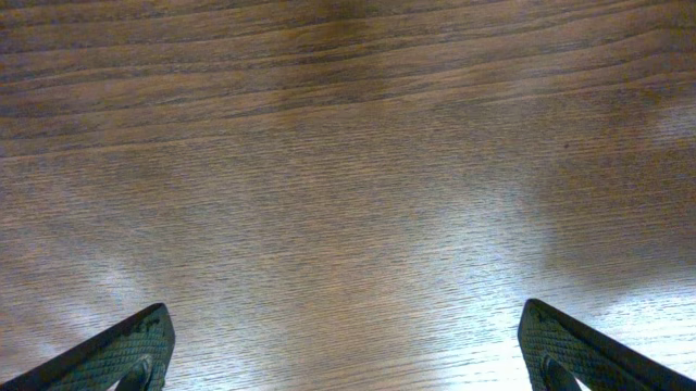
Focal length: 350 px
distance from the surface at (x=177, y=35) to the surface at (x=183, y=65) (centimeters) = 1
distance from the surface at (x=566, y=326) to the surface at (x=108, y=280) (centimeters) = 17
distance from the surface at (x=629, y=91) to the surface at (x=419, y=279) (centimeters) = 11
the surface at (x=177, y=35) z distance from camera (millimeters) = 109
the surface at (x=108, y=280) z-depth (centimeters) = 15
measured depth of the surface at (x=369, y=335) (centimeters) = 17
